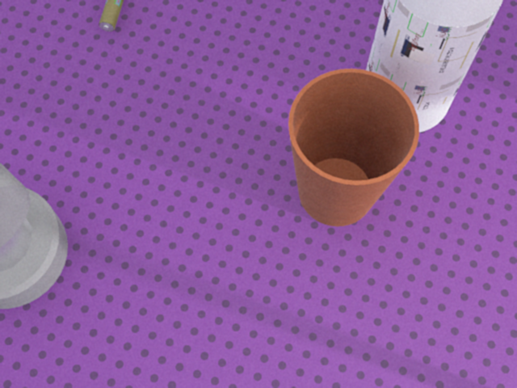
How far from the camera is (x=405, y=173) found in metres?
0.594

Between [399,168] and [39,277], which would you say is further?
[39,277]

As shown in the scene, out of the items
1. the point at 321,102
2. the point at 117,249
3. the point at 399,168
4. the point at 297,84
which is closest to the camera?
the point at 399,168

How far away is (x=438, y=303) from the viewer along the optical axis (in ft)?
1.815

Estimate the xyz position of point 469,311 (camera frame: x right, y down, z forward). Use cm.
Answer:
(16.0, 8.9, 55.1)

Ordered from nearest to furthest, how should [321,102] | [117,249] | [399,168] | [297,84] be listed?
[399,168], [321,102], [117,249], [297,84]

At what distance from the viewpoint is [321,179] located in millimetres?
473

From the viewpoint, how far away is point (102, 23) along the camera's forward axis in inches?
24.99

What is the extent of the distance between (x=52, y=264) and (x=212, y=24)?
0.846 feet

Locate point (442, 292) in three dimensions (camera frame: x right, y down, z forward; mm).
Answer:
(141, 75, 557)

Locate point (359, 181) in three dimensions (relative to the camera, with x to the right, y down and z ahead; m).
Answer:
(0.065, -0.008, 0.466)

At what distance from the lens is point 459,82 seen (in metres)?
0.553

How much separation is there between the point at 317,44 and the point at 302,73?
0.106ft

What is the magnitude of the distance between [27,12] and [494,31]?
0.420m

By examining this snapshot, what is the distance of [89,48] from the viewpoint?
639mm

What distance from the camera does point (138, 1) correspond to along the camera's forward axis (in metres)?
0.659

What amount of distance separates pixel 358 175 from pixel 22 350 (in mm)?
292

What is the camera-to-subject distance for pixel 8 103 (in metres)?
0.618

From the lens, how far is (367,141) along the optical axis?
559mm

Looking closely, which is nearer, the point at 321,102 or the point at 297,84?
the point at 321,102

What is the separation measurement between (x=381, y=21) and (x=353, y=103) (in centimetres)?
6.2

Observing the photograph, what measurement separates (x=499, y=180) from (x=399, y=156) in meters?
0.129

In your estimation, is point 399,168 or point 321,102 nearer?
point 399,168
